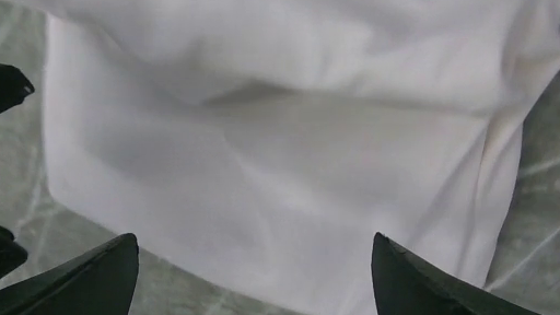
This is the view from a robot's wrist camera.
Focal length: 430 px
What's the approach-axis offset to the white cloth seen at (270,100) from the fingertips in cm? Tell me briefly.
Looks like 11.6 centimeters.
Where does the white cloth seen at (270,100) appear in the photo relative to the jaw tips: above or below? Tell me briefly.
The white cloth seen at (270,100) appears above the jaw tips in the photo.
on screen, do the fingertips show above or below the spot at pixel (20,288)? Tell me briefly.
In the image, the fingertips are above the spot at pixel (20,288).
